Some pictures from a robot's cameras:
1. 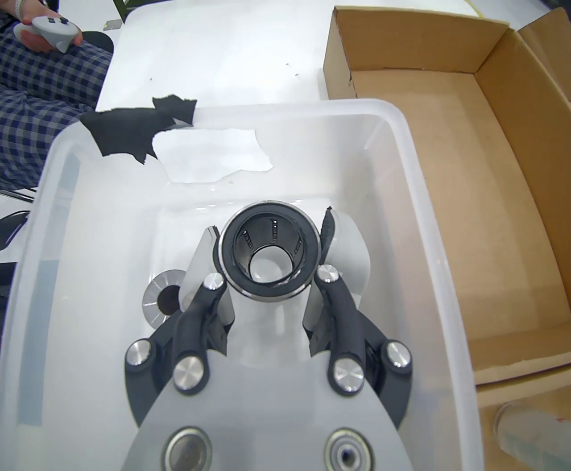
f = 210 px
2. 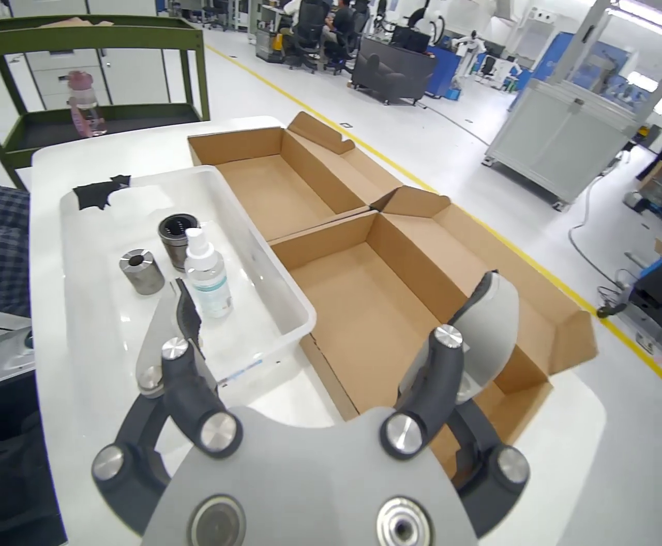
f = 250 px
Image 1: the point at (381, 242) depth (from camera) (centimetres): 13
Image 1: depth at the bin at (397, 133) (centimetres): 11
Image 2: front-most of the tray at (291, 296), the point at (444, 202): tray at (291, 296)
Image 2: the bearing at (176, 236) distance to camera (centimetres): 31
